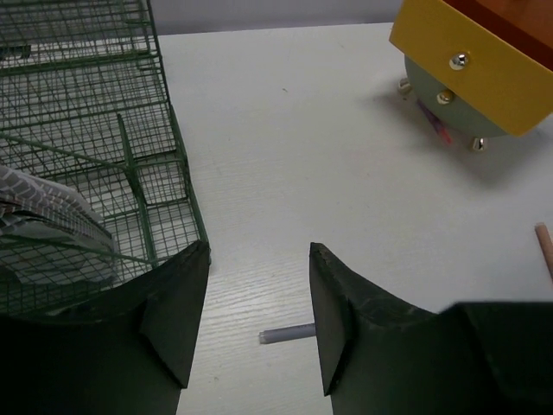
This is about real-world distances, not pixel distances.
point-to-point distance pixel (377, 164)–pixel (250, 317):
11 inches.
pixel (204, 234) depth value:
16 inches.
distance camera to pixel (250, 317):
15 inches.
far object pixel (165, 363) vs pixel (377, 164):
Pixel (377, 164).
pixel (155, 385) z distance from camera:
3 inches.
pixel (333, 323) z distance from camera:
3 inches.
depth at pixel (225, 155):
19 inches.
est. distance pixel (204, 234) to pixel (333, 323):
13 inches.
